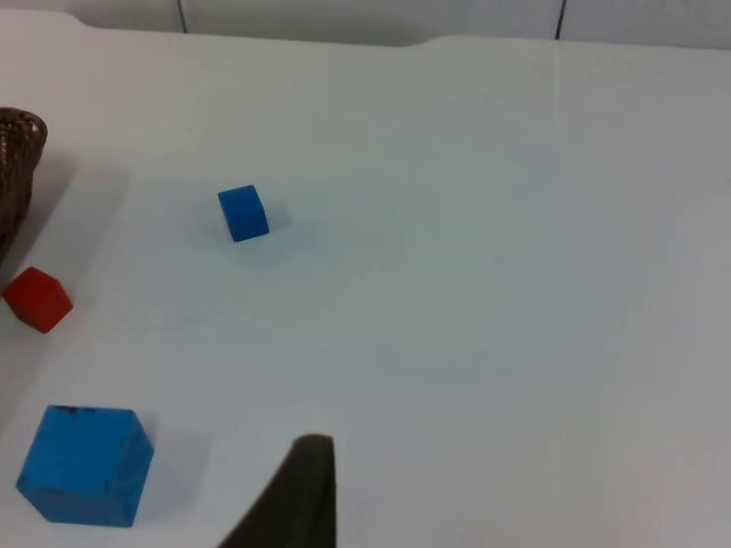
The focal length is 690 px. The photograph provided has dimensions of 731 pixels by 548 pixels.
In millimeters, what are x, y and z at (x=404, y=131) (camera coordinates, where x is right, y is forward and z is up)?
(37, 624, 146)

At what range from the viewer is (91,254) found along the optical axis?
1.752 feet

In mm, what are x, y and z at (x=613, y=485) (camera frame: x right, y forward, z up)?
(144, 405, -111)

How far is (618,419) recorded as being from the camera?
43.3 cm

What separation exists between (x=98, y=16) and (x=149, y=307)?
437 millimetres

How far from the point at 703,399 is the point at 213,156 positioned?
1.390 feet

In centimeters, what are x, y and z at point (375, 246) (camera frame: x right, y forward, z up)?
(0.9, 53.4, 3.7)

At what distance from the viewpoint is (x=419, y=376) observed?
0.456 m

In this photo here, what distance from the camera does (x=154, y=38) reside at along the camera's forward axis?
73.3 centimetres

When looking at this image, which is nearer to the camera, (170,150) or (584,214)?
(584,214)

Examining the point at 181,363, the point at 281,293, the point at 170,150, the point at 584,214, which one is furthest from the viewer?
the point at 170,150

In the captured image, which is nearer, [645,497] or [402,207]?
[645,497]

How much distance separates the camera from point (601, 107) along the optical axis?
0.639 metres

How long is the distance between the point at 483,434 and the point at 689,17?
0.507 meters

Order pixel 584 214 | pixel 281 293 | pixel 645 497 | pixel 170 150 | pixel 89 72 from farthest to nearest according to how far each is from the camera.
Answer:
pixel 89 72
pixel 170 150
pixel 584 214
pixel 281 293
pixel 645 497

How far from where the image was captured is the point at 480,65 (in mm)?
688

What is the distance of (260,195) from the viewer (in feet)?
1.883

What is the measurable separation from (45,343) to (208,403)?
12.9 cm

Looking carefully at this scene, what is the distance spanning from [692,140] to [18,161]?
21.44 inches

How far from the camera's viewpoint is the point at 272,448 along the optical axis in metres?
0.425

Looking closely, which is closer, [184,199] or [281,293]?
[281,293]

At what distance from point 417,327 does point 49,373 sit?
0.811 ft

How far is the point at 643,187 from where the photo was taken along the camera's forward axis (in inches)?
22.39
